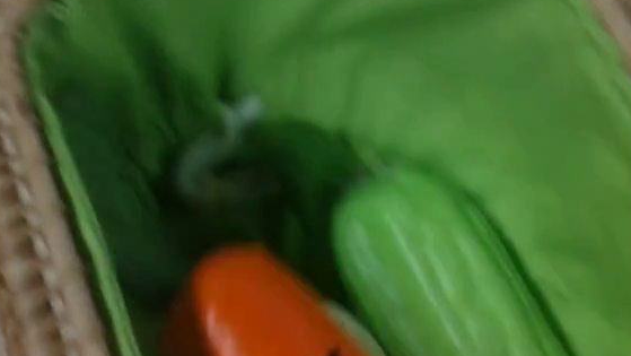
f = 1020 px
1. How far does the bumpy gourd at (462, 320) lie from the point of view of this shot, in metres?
0.313 metres
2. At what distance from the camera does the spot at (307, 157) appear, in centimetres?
34.5 centimetres
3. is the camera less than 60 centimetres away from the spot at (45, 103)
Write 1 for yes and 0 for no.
1
